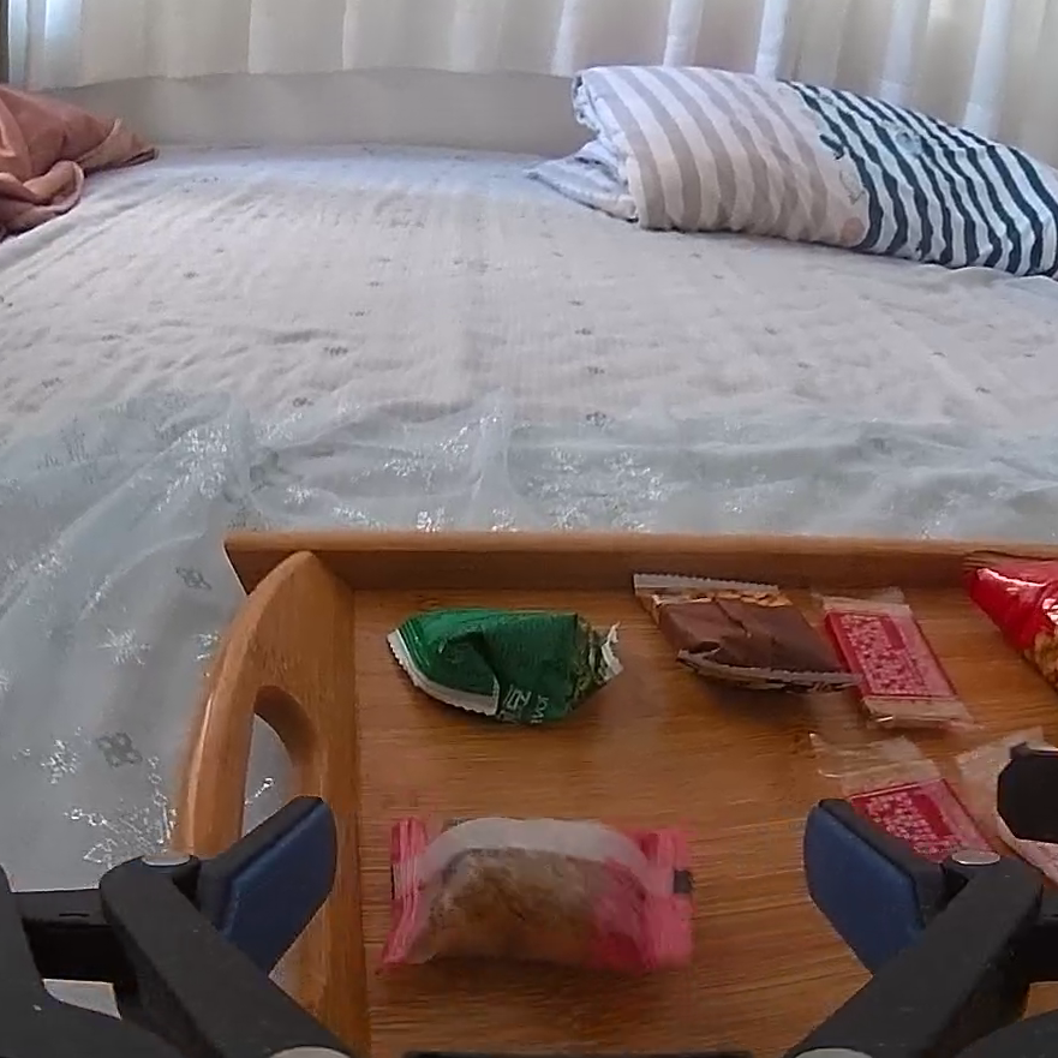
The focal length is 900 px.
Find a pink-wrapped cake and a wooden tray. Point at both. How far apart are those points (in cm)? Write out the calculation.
Pink-wrapped cake: pixel (542, 909), depth ≈ 17.2 cm
Wooden tray: pixel (296, 631), depth ≈ 23.6 cm
Difference across the image ≈ 8.7 cm
Depth difference = 23.6 - 17.2 = 6.4 cm
Total distance = √(difference across the image² + depth difference²) = √(8.7² + 6.4²) = 10.8 cm
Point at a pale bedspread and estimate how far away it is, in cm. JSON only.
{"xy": [464, 342], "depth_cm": 51.8}
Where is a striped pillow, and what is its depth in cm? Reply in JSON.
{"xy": [836, 168], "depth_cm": 102.2}
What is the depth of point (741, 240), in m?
0.983
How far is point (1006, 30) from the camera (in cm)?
129.3
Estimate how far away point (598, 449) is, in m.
0.404
